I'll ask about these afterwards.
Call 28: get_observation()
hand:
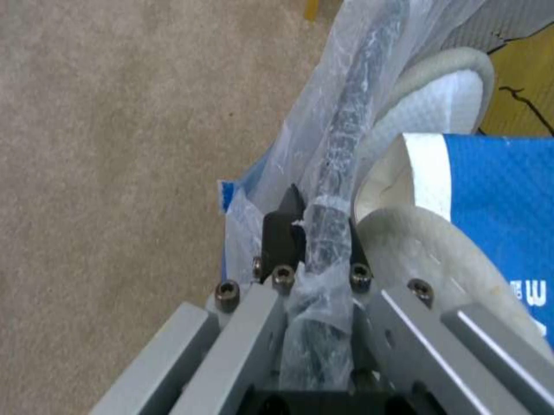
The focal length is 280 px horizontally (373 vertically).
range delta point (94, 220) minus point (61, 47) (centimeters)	-9
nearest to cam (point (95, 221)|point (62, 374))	point (62, 374)
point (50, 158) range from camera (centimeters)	40
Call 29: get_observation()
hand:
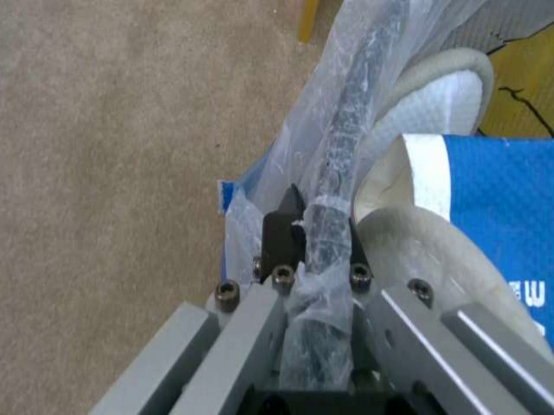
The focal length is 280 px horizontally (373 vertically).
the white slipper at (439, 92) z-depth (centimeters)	14
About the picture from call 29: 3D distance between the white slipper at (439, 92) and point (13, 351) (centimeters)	45
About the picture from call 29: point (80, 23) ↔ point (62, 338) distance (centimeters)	42
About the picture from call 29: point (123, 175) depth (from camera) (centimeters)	42
